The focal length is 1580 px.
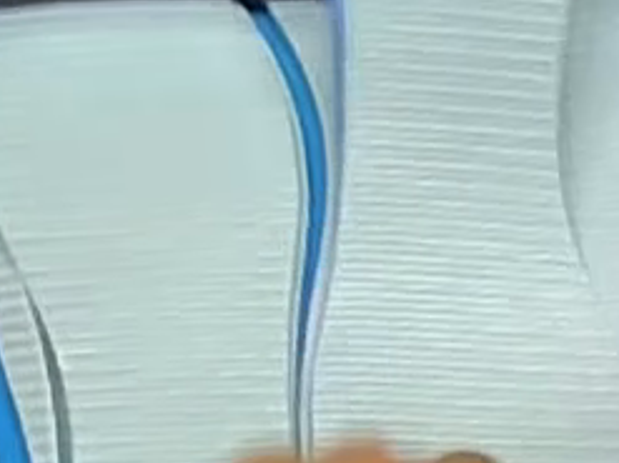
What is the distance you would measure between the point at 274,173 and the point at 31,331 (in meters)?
0.09

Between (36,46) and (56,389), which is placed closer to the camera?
(56,389)

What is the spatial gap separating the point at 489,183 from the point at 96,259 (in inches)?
4.64

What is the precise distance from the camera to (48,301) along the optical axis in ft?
1.52

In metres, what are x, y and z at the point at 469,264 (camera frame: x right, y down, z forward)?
(0.046, 0.009, 0.453)

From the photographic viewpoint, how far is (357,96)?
1.497 feet

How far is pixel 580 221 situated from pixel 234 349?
106 mm

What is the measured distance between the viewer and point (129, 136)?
0.49m

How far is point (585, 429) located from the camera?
1.424 ft

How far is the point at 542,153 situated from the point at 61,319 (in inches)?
5.79

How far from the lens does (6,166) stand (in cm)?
48.4

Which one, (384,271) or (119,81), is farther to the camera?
(119,81)

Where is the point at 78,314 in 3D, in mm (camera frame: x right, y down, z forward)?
(-66, 24, 459)

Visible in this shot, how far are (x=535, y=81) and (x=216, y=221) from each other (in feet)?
0.34

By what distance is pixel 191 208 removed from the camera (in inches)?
18.74

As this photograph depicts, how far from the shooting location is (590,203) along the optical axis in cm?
45.3

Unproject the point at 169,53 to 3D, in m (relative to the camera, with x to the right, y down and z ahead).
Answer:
(-0.044, -0.056, 0.503)

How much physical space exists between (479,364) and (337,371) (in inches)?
1.59

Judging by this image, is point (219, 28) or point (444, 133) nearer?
point (444, 133)

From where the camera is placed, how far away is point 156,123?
1.609 ft

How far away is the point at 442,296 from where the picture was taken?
0.45 meters
